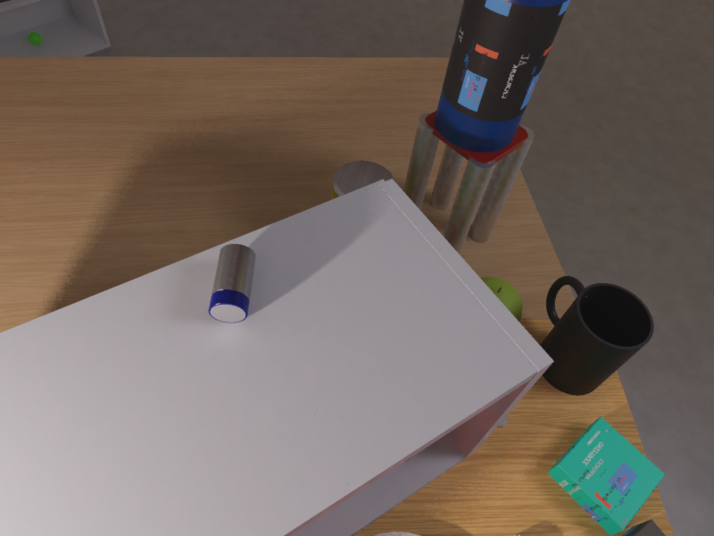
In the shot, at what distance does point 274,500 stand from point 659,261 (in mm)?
1554

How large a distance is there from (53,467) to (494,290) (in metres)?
0.44

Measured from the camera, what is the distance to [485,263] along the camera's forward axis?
0.69 meters

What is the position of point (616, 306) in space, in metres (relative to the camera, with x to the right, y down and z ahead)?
(0.275, 0.041, 0.564)

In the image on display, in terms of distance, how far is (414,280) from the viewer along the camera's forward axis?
0.40m

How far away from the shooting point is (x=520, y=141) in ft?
1.87

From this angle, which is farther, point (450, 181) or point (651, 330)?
point (450, 181)

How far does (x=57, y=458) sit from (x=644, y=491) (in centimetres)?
50.4

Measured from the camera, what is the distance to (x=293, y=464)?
0.32 m

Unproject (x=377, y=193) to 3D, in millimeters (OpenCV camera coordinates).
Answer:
(18, -63, 452)

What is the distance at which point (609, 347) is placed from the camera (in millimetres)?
506

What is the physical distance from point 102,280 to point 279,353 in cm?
37.2

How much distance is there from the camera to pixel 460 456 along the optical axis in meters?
0.53

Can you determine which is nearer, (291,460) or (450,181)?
(291,460)

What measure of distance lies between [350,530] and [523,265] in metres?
0.39

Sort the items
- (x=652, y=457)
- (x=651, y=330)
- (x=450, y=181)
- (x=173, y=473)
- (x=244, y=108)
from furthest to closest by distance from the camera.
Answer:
(x=652, y=457) → (x=244, y=108) → (x=450, y=181) → (x=651, y=330) → (x=173, y=473)

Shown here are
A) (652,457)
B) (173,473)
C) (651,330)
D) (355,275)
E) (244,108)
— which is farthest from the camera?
(652,457)

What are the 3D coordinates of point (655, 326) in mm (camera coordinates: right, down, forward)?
(791, 155, 1409)

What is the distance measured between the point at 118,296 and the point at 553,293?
45.5cm

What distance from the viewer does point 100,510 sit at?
29.4 centimetres

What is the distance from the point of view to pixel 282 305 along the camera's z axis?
0.38m

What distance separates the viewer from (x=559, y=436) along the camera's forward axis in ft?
1.85

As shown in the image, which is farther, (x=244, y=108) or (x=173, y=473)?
(x=244, y=108)
